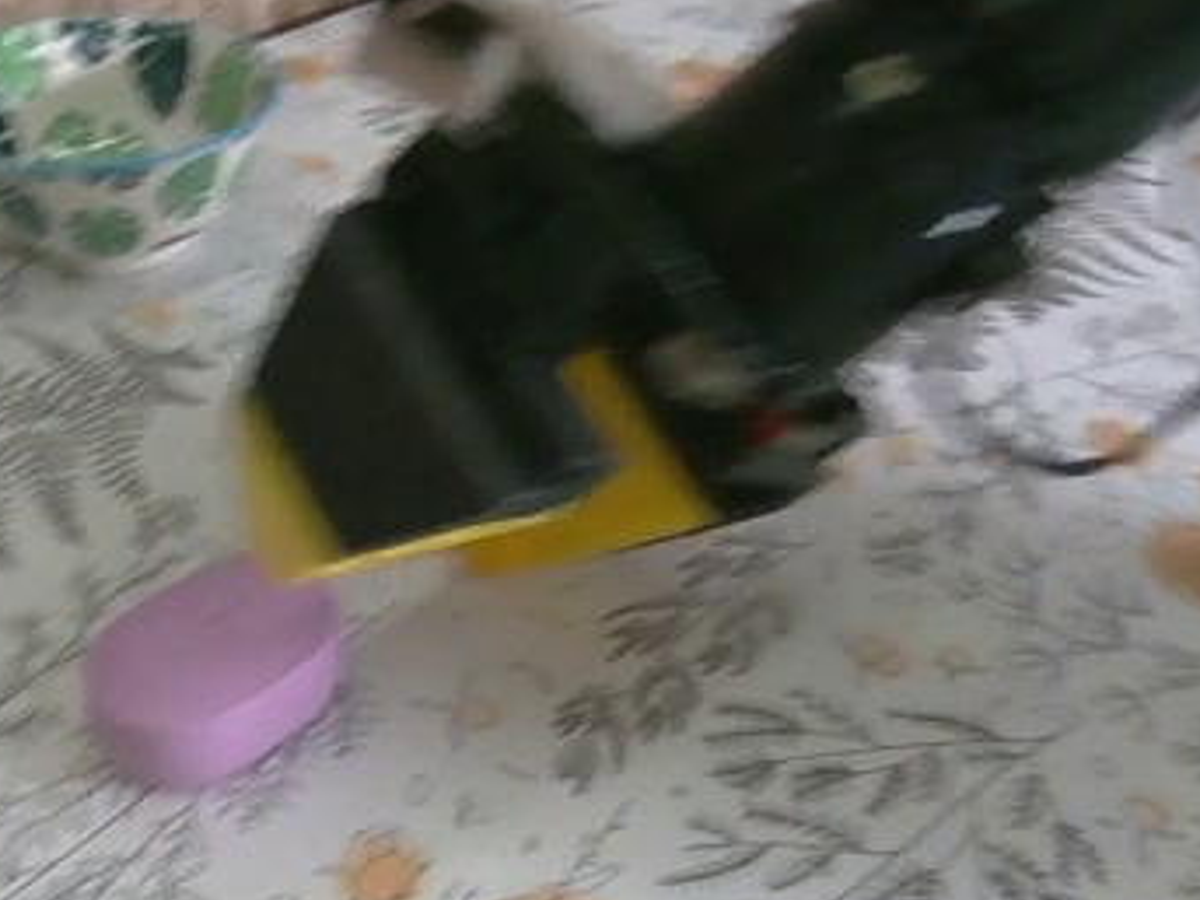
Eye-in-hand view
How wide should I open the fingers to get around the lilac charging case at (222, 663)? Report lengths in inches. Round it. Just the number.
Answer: 2
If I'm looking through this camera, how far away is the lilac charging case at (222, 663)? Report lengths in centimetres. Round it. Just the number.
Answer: 29
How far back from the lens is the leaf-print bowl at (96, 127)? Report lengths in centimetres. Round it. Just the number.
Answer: 49
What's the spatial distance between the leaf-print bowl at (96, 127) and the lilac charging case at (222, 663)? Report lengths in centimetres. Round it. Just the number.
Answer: 28
